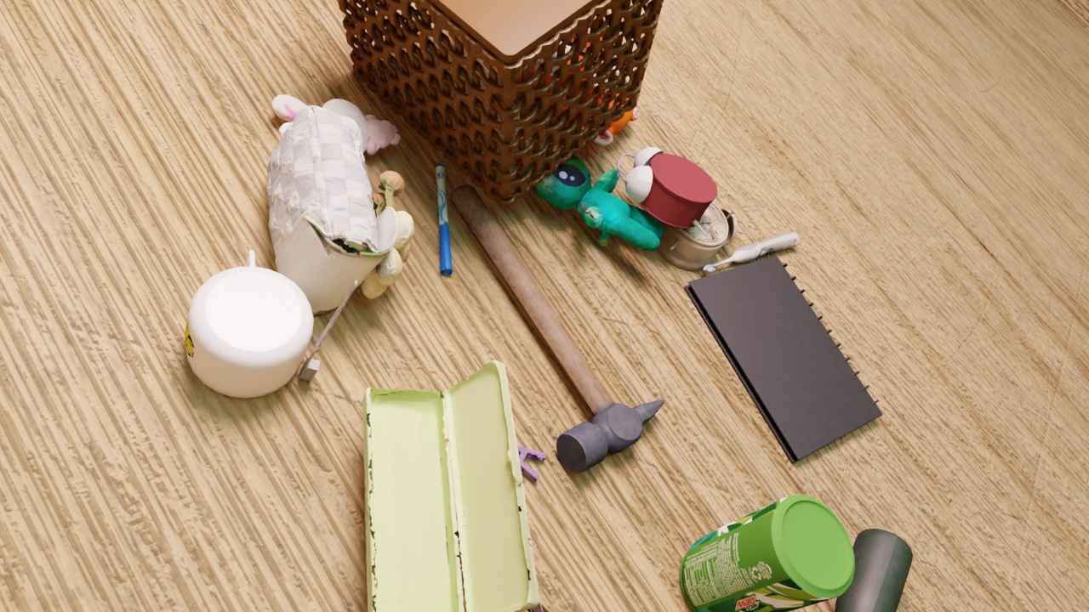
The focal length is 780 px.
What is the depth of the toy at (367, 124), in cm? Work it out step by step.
Edge pixels: (275, 96), (398, 143)
True span across the view ≈ 13.4 cm
Span in the image = √((398 − 275)² + (143 − 96)²) = 132 px
Distance = focal length × true span ÷ span in the image = 780 × 13.4 ÷ 132 = 79.2 cm
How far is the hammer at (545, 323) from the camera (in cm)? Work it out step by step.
Edge pixels: (449, 196), (648, 421)
True span across the view ≈ 30.3 cm
Span in the image = √((648 − 449)² + (421 − 196)²) = 300 px
Distance = focal length × true span ÷ span in the image = 780 × 30.3 ÷ 300 = 78.8 cm
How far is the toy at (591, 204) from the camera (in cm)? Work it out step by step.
Edge pixels: (558, 167), (659, 246)
True span across the view ≈ 14.4 cm
Span in the image = √((659 − 558)² + (246 − 167)²) = 128 px
Distance = focal length × true span ÷ span in the image = 780 × 14.4 ÷ 128 = 87.8 cm
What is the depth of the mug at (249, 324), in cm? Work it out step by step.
Edge pixels: (251, 250), (250, 398)
True span across the view ≈ 12.0 cm
Span in the image = √((251 − 250)² + (398 − 250)²) = 148 px
Distance = focal length × true span ÷ span in the image = 780 × 12.0 ÷ 148 = 63.2 cm
